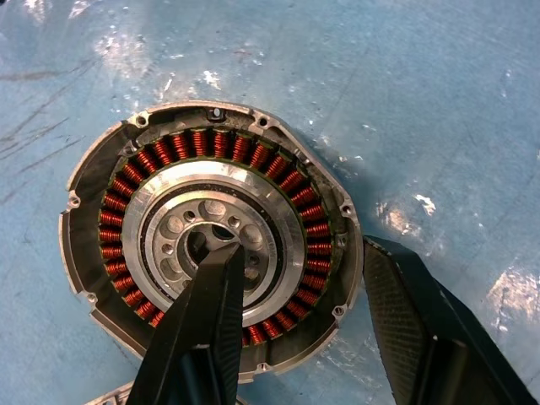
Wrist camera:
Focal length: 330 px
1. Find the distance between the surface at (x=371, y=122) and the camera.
Roughly 0.118 m
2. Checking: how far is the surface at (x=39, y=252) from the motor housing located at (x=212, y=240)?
Roughly 0.104 m
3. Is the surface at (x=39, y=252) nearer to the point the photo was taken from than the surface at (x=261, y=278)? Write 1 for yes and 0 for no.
0
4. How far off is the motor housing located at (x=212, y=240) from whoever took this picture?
Roughly 0.112 m
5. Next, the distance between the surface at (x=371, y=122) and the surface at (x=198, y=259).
Roughly 0.077 m
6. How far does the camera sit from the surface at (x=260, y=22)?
Roughly 0.121 m
